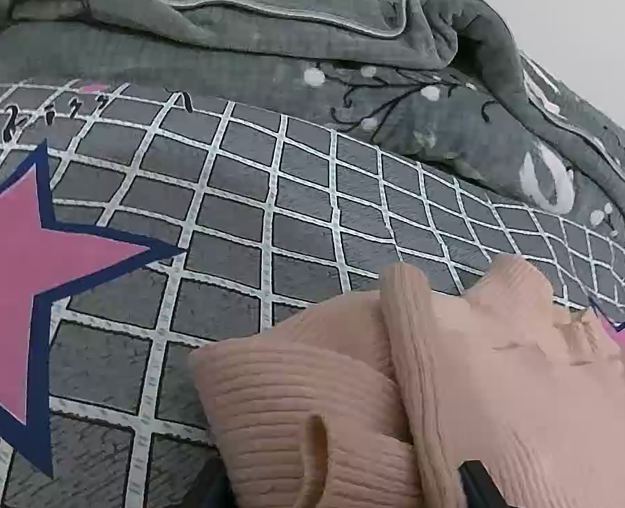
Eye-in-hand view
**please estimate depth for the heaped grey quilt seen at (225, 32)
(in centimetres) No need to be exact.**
33 centimeters

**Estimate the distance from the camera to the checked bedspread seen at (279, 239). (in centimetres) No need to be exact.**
23 centimeters

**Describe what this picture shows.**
A peach-coloured ribbed garment lies folded on a grey sheet with white grid lines and pink stars edged in navy, with a grey-green patterned blanket heaped behind it.

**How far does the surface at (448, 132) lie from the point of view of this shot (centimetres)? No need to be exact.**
39 centimeters

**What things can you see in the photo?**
A folded peach ribbed garment, a grey checked sheet with pink stars, a heaped grey-green blanket and dark gripper tips.

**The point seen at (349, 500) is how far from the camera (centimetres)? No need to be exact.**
8 centimeters

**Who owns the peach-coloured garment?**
I can't tell from the photo who owns it.

